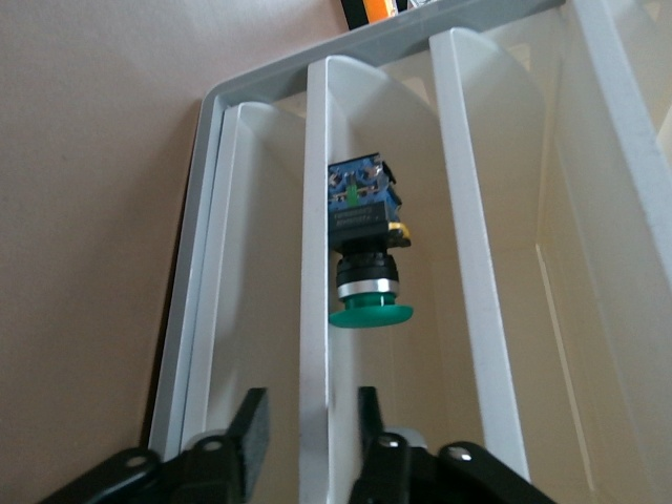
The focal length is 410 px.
- greater camera distance (the green button @ (365, 252), the spot at (412, 92)): the spot at (412, 92)
- sensor-to-spot at (260, 228) distance: 0.251 m
- the drawer @ (315, 273) depth: 0.177 m
- camera-nearest of the spot at (235, 328) and the spot at (546, 117): the spot at (235, 328)
- farther item, the spot at (407, 83) vs the spot at (149, 240): the spot at (407, 83)
- depth reading for the spot at (110, 44): 0.200 m
